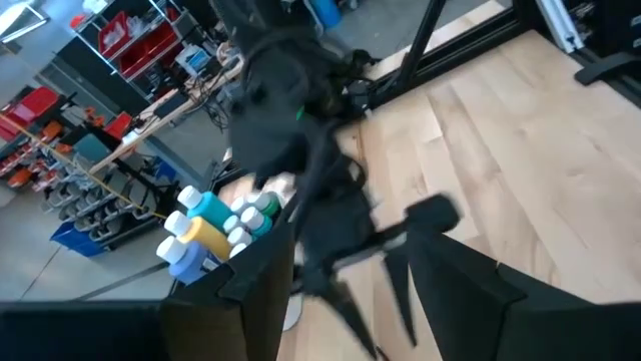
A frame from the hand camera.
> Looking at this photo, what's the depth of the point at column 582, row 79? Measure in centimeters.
~41.9 cm.
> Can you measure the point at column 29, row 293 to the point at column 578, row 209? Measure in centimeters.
~522.6 cm.
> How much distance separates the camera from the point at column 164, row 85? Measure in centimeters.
~219.1 cm.
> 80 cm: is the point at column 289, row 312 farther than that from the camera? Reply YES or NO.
NO.
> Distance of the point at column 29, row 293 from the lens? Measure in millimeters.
~3780 mm.
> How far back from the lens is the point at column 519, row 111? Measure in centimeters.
~45.0 cm.
